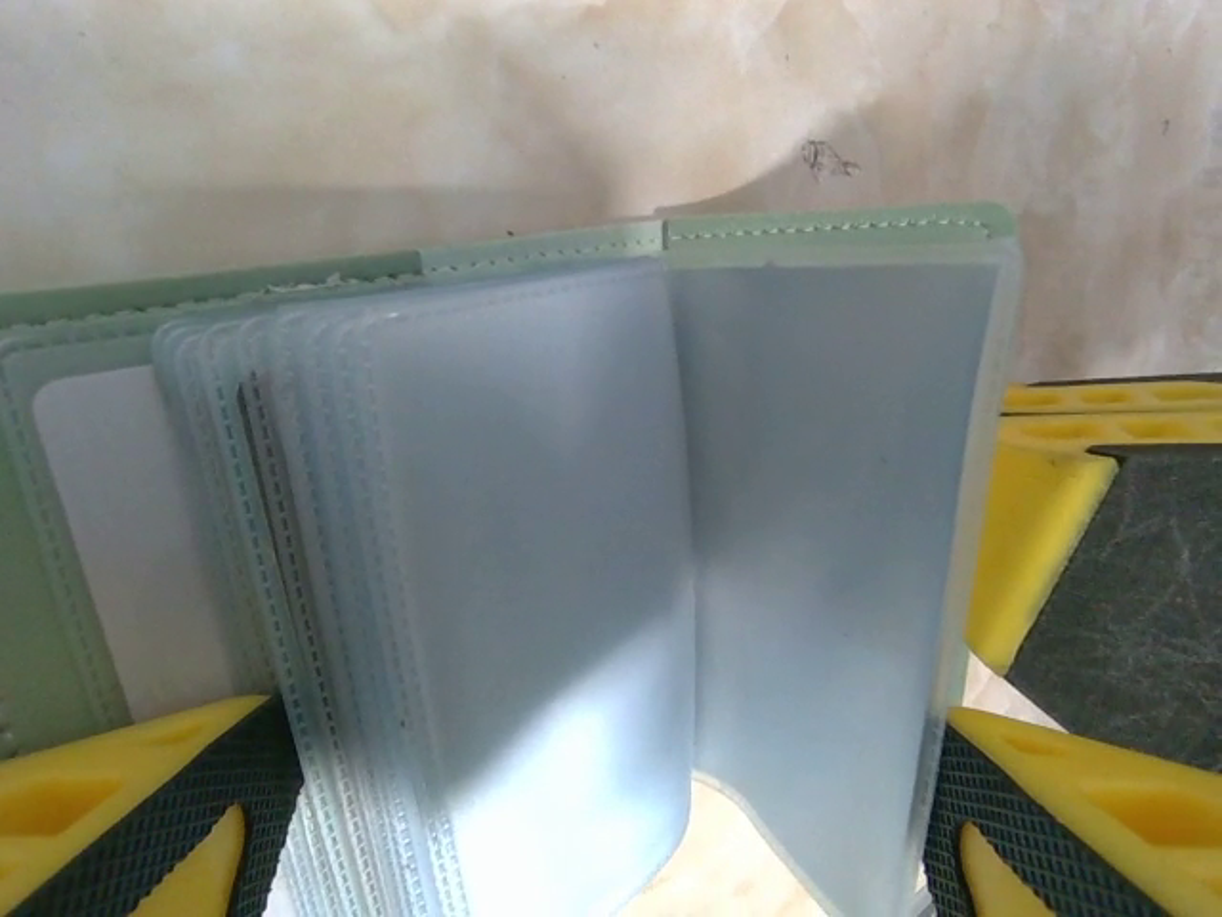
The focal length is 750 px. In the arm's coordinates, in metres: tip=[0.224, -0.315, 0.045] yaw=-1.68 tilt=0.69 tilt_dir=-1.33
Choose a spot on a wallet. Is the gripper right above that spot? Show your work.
Wallet: pixel (569, 524)
Where the gripper would land: (556, 702)
Error right in the picture ≈ 0.002 m
Error up in the picture ≈ 0.025 m
Picture right, in the arm's axes = (cos(yaw), sin(yaw)) = (cos(-1.68), sin(-1.68)) = (-0.109, -0.994)
Picture up, in the arm's axes = (-sin(yaw), cos(yaw)) = (0.994, -0.109)
Move = error right · picture right + error up · picture up = 0.002 · (-0.109, -0.994) + 0.025 · (0.994, -0.109) = (0.025, -0.005) m
Target = tip + move = (0.224, -0.315) + (0.025, -0.005) = (0.249, -0.320) m
Length of the move = √(0.025² + (-0.005)²) = 0.025 m
Lined up (within 0.02 m)? 0.025 ≥ 0.02, so no
